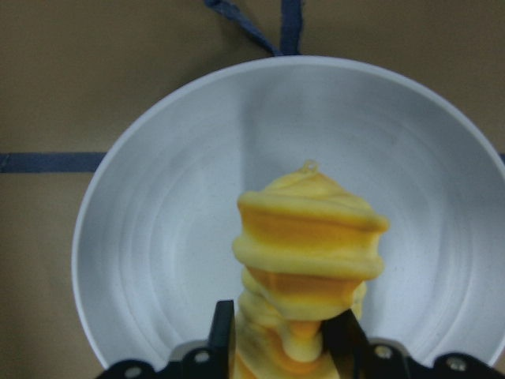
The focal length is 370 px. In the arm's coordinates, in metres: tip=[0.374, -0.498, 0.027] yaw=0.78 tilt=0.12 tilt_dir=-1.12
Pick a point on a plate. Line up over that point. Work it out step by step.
Plate: at (155, 264)
Where the gripper would land: (281, 321)
Offset right in the image ≈ -0.064 m
Offset up in the image ≈ 0.015 m
Image right, in the arm's axes = (cos(yaw), sin(yaw)) = (cos(0.78), sin(0.78)) = (0.711, 0.703)
Image up, in the arm's axes = (-sin(yaw), cos(yaw)) = (-0.703, 0.711)
Move = offset right × image right + offset up × image up = -0.064 × (0.711, 0.703) + 0.015 × (-0.703, 0.711) = (-0.056, -0.034) m
New position = tip + move = (0.374, -0.498) + (-0.056, -0.034) = (0.318, -0.532) m
Distance to move = √((-0.056)² + (-0.034)²) = 0.066 m
Lined up before moving (within 0.02 m)? 0.066 ≥ 0.02, so no
